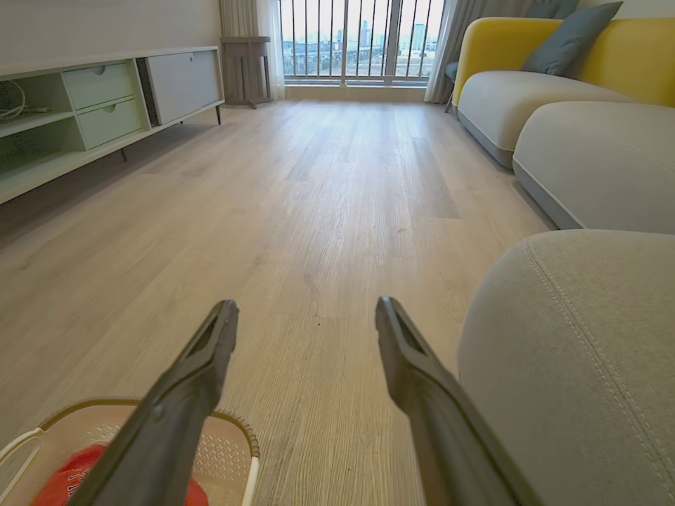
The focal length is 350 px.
Operator: Range to the spot at [111, 185]? Answer in feet.
Robot: 5.2 feet
Operator: Compare the depth of the spot at [492, 24] and the spot at [569, 371]; which is closer to the camera?
Robot: the spot at [569, 371]
Operator: depth check: the spot at [579, 382] vs the spot at [418, 229], which is farther
Robot: the spot at [418, 229]
Operator: What's the 3D distance the spot at [347, 91] to the spot at [418, 229]? Answer in feet.
Robot: 9.8 feet
Operator: What is the depth value of the spot at [152, 237]? Answer in feet.
Robot: 3.8 feet
Operator: What's the distance from my viewpoint to the spot at [347, 91]? Answer in feet.
Robot: 12.3 feet
Operator: What is the Euclidean distance between the spot at [111, 185] and the spot at [569, 371]? Answer in feet.
Robot: 6.0 feet
Operator: how far apart the spot at [152, 237] and the spot at [579, 382]
Answer in feet.
Robot: 4.0 feet
